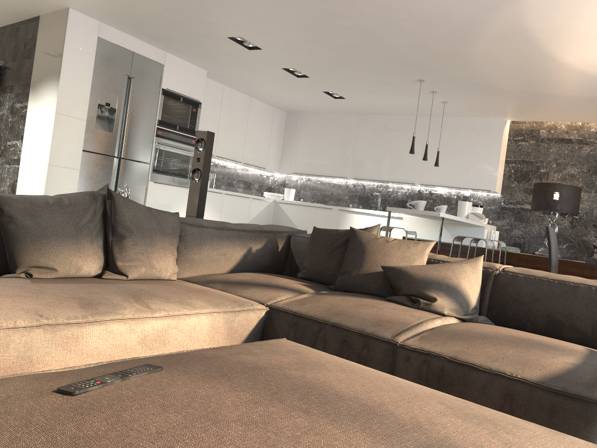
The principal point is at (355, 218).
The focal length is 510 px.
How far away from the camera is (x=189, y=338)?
6.19ft

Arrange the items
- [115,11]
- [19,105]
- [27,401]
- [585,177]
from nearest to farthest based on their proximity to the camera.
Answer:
[27,401] → [115,11] → [19,105] → [585,177]

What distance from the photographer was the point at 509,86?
5658 mm

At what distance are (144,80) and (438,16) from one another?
3537 millimetres

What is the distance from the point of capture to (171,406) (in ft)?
2.88

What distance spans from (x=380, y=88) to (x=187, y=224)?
13.9 ft

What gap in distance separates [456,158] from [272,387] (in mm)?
6656

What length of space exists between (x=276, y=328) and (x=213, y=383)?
1161 mm

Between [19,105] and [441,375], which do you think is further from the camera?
[19,105]

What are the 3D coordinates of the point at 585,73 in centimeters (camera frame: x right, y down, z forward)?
(222, -140, 494)

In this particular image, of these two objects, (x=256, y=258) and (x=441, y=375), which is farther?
(x=256, y=258)

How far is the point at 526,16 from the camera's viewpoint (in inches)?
152

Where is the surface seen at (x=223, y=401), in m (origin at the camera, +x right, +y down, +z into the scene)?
(-0.24, 0.33, 0.92)

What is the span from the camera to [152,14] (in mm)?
4869

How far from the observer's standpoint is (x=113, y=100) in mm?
5528

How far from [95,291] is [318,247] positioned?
4.33 feet

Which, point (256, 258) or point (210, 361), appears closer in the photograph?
point (210, 361)

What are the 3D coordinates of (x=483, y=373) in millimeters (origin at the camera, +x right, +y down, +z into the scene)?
(407, 492, 1632)

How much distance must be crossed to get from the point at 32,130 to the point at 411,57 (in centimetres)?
393

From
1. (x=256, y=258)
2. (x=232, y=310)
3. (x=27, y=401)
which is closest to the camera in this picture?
(x=27, y=401)

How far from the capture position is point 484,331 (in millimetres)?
1963

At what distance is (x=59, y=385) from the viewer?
962mm

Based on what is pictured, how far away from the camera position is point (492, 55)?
188 inches
